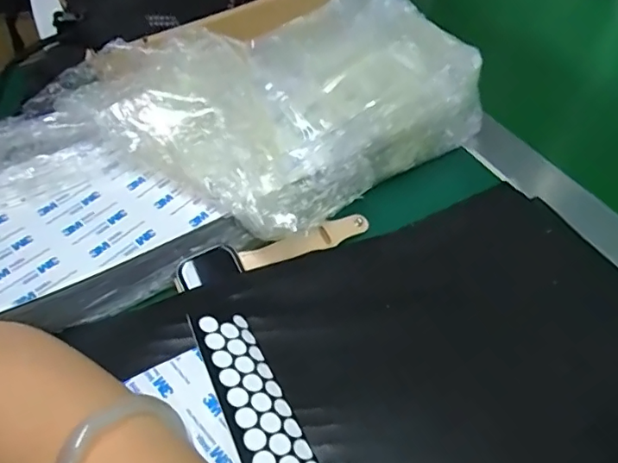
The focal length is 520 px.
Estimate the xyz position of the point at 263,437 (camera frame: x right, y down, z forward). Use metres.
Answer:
(-0.020, 0.092, 0.227)

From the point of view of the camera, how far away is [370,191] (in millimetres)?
384

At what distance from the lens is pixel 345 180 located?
325 mm

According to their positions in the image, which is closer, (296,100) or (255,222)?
(255,222)

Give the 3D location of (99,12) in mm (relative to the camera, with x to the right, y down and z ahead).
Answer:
(-143, -148, 356)

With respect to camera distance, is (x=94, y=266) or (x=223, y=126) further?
(x=223, y=126)

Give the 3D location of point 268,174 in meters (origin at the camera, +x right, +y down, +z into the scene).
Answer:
(-0.027, -0.036, 0.336)

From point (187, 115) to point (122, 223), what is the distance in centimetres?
8.3

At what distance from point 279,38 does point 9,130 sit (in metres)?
0.202

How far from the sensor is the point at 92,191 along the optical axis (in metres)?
0.339

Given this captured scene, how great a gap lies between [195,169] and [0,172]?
13.3 centimetres

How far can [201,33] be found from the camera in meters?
0.370

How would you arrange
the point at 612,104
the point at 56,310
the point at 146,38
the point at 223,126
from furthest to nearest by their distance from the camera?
the point at 612,104 > the point at 146,38 > the point at 223,126 > the point at 56,310

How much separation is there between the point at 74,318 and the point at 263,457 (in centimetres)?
15.6

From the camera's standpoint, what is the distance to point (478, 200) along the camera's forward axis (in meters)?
0.378

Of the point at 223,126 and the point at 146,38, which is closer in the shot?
the point at 223,126

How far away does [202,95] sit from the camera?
1.134 ft

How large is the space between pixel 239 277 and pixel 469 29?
0.939m

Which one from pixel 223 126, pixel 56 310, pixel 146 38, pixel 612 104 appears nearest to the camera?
pixel 56 310

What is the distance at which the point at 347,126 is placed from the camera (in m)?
0.335

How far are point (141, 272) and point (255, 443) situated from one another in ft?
0.452

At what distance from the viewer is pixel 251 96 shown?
14.17 inches

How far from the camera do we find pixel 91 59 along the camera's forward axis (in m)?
0.358
